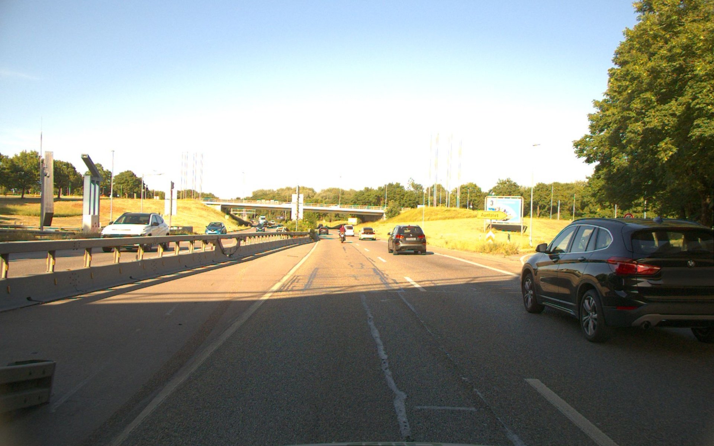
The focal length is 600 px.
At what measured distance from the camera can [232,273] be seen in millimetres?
17248

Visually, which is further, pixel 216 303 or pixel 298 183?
pixel 298 183

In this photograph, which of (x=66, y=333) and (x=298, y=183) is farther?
(x=298, y=183)

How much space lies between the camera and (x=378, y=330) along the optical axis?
8741 mm

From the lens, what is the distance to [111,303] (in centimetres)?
1013

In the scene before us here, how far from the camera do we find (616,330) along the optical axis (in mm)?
7352

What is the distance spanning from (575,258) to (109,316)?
698cm

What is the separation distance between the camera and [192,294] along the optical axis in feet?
39.4

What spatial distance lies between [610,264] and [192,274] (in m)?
11.5

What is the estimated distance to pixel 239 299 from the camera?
12.0 meters

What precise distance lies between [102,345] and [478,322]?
18.0 ft

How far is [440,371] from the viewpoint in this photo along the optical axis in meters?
6.34

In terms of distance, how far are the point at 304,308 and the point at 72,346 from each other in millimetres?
4703

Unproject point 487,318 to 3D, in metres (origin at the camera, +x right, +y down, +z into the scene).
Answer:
(2.07, 1.58, 9.98)

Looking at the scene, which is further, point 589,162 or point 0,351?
point 589,162

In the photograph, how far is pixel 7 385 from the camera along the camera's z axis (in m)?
4.21

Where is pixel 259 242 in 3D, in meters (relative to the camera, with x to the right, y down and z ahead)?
(-5.34, 1.12, 31.07)

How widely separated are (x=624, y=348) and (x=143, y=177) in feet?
198

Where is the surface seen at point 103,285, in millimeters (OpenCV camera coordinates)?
(-5153, 1255, 11917)

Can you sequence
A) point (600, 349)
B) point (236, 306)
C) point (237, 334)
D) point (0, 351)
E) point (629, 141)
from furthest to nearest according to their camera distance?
point (629, 141) > point (236, 306) > point (237, 334) > point (600, 349) > point (0, 351)

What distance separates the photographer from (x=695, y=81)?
21.4 m

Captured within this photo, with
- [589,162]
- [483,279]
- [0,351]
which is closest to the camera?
[0,351]

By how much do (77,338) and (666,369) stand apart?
6.79 meters
